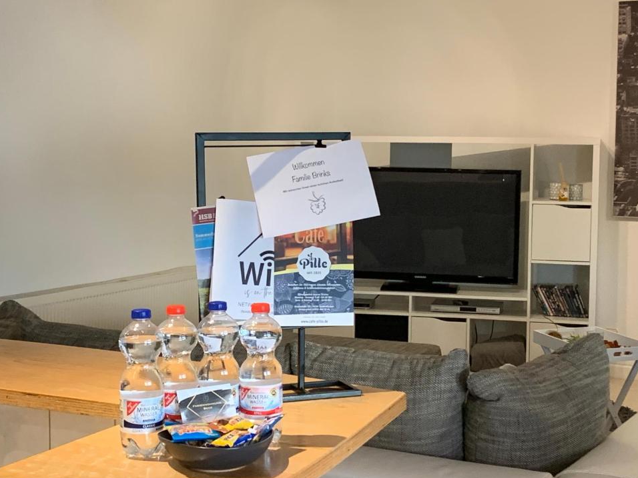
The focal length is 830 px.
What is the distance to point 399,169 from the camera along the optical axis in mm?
5565

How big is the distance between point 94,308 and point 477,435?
265 cm

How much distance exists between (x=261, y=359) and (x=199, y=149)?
0.49 m

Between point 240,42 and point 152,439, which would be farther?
point 240,42

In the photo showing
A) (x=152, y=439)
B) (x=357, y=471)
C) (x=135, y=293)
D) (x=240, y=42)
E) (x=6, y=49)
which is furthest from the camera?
(x=240, y=42)

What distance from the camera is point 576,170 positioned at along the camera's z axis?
5.49m

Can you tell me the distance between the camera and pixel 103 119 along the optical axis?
171 inches

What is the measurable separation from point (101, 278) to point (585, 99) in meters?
3.31

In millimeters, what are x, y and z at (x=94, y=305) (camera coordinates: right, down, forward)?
(-1143, 336, 4214)

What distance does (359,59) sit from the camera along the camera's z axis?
6.07 m

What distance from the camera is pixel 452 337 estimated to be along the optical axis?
5483mm

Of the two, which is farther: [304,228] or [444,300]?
[444,300]

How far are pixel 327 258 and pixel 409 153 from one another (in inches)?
158

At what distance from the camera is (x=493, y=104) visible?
225 inches

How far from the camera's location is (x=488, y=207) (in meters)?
5.45

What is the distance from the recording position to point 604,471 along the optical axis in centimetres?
190

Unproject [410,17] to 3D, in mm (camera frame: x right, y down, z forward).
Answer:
(648, -1582, 5907)

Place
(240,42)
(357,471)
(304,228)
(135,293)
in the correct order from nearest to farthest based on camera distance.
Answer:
(304,228)
(357,471)
(135,293)
(240,42)

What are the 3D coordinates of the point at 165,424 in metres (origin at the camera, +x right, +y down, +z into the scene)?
(-0.24, 0.28, 1.27)

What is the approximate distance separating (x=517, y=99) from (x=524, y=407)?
13.1 ft

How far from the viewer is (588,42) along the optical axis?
17.9ft

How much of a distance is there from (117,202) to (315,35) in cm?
228

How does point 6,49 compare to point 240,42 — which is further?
point 240,42
